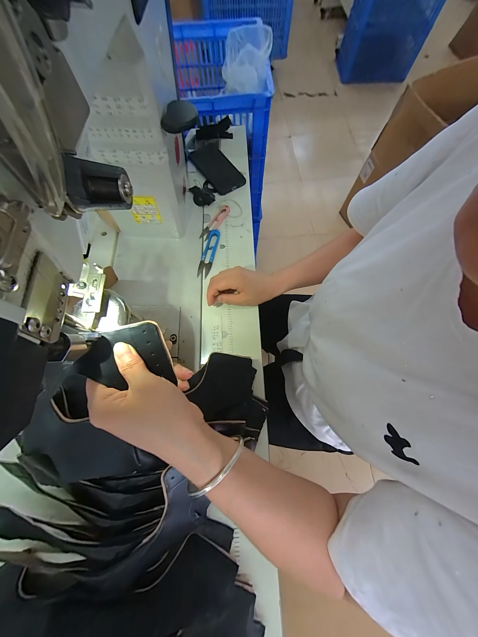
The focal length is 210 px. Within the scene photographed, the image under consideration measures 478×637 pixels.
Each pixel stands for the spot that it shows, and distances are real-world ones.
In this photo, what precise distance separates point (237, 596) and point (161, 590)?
9.3 cm

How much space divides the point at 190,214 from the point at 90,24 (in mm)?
300

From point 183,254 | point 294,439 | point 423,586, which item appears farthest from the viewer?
point 294,439

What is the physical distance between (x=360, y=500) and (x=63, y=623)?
33.1cm

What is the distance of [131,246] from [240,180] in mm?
301

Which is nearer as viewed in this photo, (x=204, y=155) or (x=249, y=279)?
(x=249, y=279)

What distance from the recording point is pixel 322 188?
5.185 feet

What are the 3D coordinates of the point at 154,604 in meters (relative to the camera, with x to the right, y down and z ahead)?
(-0.096, 0.325, 0.234)

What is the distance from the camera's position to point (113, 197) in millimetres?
102

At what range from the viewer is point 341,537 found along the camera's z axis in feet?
0.624

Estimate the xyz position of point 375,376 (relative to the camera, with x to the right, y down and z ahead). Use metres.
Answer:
(0.135, 0.058, 0.204)

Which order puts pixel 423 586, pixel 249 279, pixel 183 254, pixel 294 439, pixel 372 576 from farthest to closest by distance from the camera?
pixel 294 439, pixel 183 254, pixel 249 279, pixel 372 576, pixel 423 586

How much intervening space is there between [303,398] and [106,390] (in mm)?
384

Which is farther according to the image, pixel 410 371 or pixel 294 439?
pixel 294 439

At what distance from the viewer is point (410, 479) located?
0.166m

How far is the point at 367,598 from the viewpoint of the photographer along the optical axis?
17.1cm

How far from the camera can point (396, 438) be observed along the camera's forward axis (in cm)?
17.3

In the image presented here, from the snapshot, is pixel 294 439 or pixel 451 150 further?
pixel 294 439

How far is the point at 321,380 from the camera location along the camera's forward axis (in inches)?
10.97

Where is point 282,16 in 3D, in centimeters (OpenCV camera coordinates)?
(30.7, -212.2, 144.8)

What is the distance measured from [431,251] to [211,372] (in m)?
0.301

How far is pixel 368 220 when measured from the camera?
0.959 ft

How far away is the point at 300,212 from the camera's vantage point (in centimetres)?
169.5
